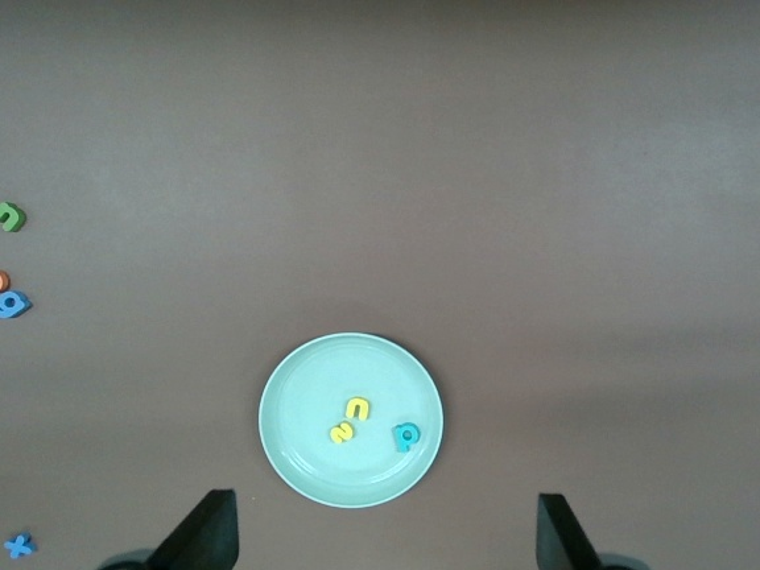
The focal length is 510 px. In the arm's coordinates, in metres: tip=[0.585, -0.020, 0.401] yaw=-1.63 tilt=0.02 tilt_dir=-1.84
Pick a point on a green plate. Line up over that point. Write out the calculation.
Green plate: at (305, 391)
Spot straight below the gripper: (403, 329)
Gap right in the picture ~ -0.109 m
Gap up in the picture ~ -0.068 m
Picture right, in the arm's axes = (cos(yaw), sin(yaw)) = (cos(-1.63), sin(-1.63)) = (-0.059, -0.998)
Picture up, in the arm's axes = (-sin(yaw), cos(yaw)) = (0.998, -0.059)
Move = gap right * picture right + gap up * picture up = -0.109 * (-0.059, -0.998) + (-0.068) * (0.998, -0.059) = (-0.061, 0.113) m
Target = tip + move = (0.585, -0.020) + (-0.061, 0.113) = (0.524, 0.093) m
Length of the move = sqrt((-0.061)**2 + 0.113**2) = 0.128 m
Lined up already (within 0.02 m)? 0.128 >= 0.02, so no
